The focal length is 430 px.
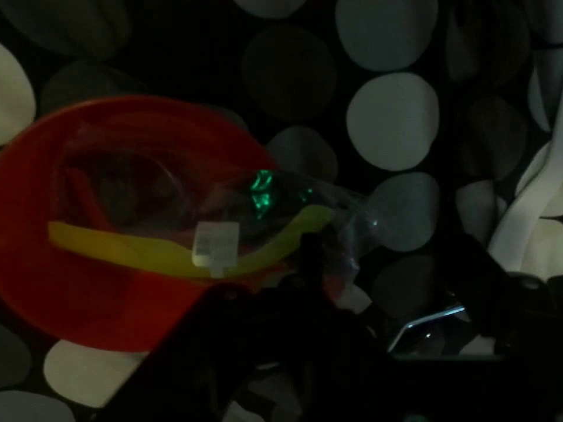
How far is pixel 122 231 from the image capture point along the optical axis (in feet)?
0.598

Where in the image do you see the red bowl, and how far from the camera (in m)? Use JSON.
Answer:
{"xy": [75, 299], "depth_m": 0.198}

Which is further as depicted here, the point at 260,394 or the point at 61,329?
the point at 260,394

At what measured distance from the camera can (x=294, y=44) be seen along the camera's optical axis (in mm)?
184

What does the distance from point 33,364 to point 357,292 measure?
17.7 centimetres

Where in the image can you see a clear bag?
(215,246)

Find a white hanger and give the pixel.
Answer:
(555, 153)

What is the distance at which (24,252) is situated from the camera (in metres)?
0.182

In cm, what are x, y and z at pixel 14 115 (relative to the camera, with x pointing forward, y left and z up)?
(19.2, 11.4, 4.1)

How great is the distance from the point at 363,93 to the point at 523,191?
0.098 metres

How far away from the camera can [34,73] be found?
0.186 metres

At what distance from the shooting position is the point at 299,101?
193mm

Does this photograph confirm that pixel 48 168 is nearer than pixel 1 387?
Yes

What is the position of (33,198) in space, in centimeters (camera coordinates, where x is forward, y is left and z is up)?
(17.8, 9.9, 0.5)

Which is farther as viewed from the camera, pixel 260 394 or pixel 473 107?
pixel 260 394

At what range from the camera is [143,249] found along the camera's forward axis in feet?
0.562

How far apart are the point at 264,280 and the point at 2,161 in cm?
10.5

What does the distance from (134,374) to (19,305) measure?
116 mm

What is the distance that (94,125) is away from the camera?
0.175 m

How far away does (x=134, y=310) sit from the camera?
21.2 cm
